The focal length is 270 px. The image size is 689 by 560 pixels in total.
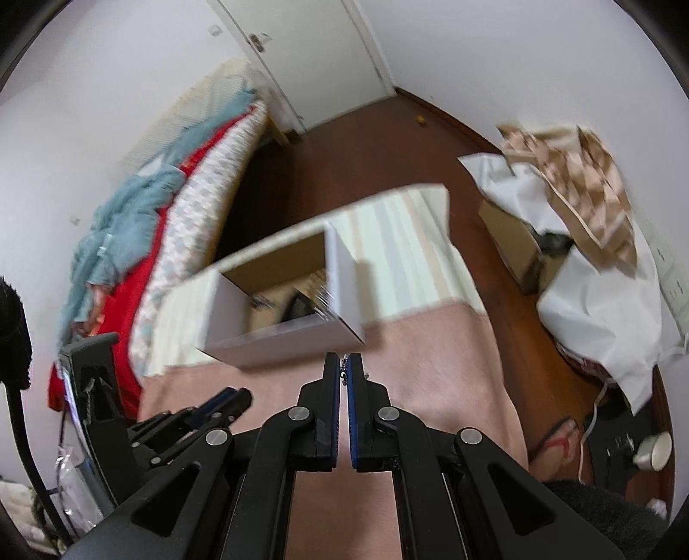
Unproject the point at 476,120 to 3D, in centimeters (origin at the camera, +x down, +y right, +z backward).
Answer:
(-79.6, 61.7, -92.3)

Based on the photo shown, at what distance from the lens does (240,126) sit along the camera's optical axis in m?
1.206

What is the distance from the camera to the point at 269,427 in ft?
0.223

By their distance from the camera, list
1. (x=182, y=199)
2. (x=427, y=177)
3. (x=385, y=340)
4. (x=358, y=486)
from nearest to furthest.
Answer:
(x=358, y=486) < (x=385, y=340) < (x=182, y=199) < (x=427, y=177)

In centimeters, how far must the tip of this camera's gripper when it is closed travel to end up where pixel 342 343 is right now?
14.3

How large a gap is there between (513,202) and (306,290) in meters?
0.559

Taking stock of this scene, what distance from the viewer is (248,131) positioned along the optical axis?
3.922 feet

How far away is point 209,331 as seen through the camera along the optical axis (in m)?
0.296

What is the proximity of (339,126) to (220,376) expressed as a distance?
79.14 inches

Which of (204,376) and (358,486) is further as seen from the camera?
(204,376)

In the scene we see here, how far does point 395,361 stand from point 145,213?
0.886 metres

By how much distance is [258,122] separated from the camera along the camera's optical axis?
52.73 inches

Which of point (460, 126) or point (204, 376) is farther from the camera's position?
point (460, 126)

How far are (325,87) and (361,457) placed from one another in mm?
2406

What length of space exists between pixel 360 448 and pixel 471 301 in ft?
0.861

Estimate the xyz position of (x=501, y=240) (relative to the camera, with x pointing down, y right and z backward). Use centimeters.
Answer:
(-14.3, 43.7, -63.1)

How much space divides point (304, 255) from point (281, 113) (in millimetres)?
2172

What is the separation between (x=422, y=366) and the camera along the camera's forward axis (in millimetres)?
239

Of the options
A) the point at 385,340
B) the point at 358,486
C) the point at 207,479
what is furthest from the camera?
the point at 385,340

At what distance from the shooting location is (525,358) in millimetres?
550

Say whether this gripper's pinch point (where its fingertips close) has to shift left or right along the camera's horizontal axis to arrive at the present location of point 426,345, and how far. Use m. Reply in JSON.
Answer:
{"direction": "right", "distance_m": 0.081}

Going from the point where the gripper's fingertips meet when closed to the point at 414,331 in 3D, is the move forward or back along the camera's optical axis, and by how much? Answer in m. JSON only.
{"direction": "forward", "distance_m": 0.132}

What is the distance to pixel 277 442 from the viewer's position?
0.062 m

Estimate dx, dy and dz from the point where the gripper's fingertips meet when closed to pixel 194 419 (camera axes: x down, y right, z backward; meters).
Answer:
(0.064, -0.118, -0.040)

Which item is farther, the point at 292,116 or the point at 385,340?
the point at 292,116

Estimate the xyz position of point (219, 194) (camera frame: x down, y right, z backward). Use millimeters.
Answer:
(-340, -426, -802)

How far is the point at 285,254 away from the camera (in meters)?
0.327
